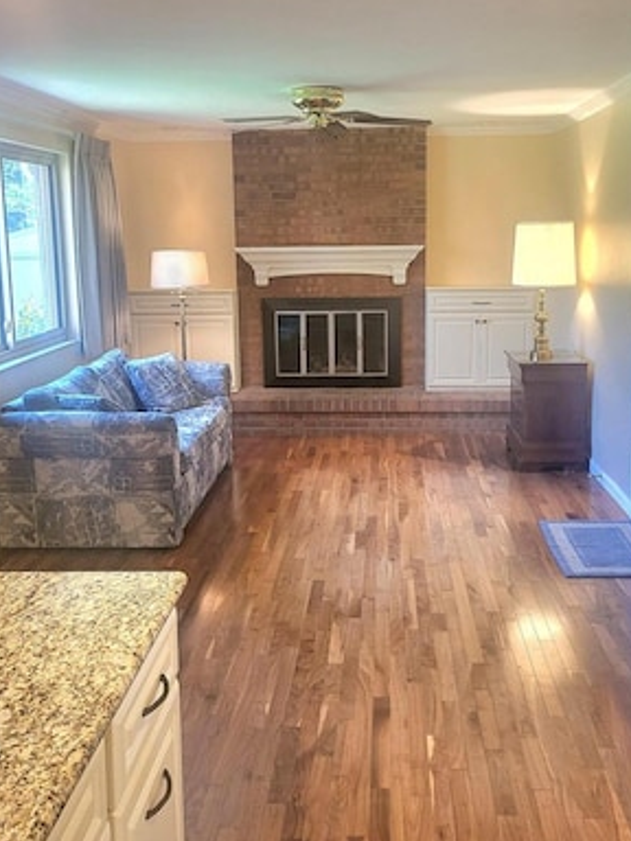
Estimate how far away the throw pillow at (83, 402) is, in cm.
461.7
